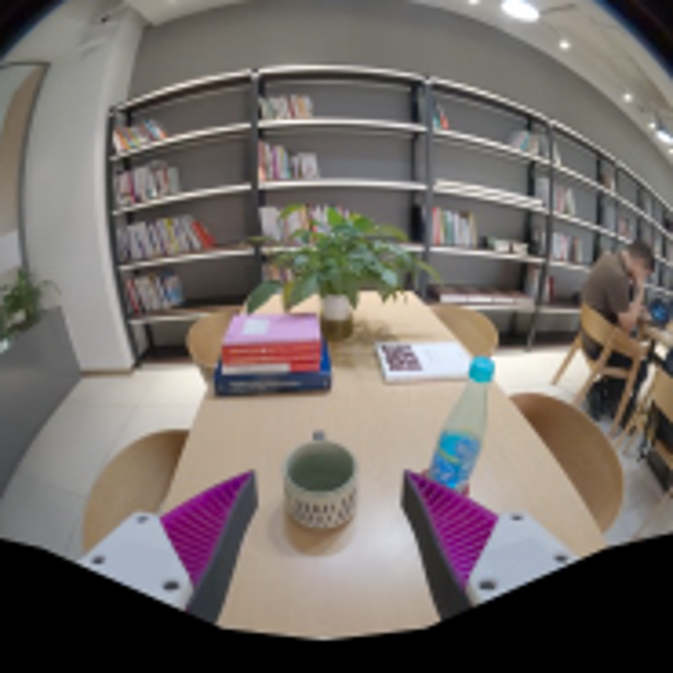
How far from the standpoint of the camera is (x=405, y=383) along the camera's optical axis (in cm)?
70.7

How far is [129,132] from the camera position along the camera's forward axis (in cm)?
149.1

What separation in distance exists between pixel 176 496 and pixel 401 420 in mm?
431

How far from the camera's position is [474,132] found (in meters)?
1.891

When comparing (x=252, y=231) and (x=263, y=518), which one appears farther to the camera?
(x=252, y=231)

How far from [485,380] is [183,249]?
2140 mm

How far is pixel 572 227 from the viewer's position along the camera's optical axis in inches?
88.91

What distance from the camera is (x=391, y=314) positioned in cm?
110.3

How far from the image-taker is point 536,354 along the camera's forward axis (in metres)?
2.414

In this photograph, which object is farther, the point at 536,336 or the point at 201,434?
the point at 536,336

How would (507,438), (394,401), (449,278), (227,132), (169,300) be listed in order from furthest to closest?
(449,278), (169,300), (227,132), (394,401), (507,438)

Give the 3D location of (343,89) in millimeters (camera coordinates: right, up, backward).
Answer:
(71, 1753, -1724)

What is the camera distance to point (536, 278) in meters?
2.289

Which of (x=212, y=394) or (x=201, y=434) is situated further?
(x=212, y=394)

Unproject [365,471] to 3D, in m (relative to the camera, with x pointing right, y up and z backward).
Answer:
(0.048, -0.215, -0.478)

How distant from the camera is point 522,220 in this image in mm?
2223

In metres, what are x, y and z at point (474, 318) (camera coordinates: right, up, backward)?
(0.535, 0.075, -1.150)

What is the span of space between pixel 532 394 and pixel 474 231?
174.1 centimetres

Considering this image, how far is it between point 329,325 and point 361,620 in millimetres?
743

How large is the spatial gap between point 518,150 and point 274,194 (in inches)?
71.63

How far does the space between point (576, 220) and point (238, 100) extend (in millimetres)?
2832

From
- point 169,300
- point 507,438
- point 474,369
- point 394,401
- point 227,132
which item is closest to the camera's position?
point 474,369

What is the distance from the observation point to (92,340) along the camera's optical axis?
193.6 centimetres
